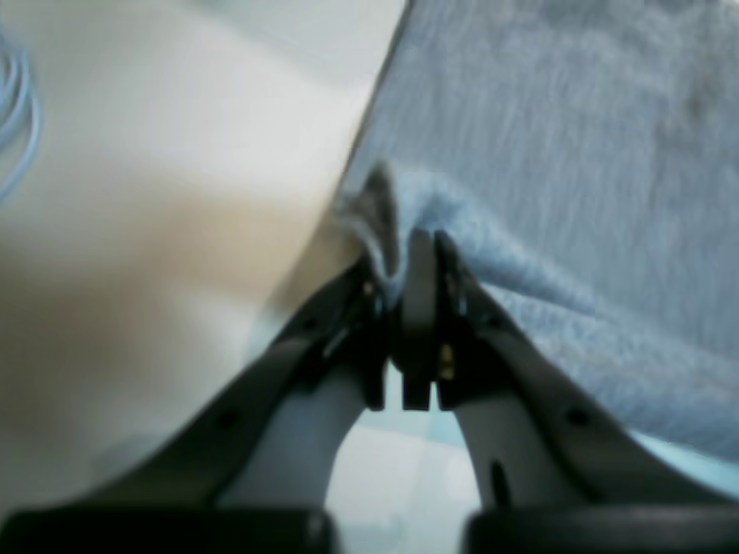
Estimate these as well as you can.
Find the distance between the point at (x=157, y=188) and the camera. I need it in centimeters.
25.1
Find the distance between the point at (x=58, y=383) and the camera. I need it in centimeters.
22.5
Find the distance between the point at (x=129, y=211) and the camera. I need it in centimeters.
24.7
Find the distance between the point at (x=125, y=150) and the camera. I need it in centimeters.
25.5
Find the distance between the point at (x=156, y=243) and the camera. I need it in centimeters.
24.3
Find the distance between the point at (x=91, y=126) and the camera. I need it in centimeters.
25.8
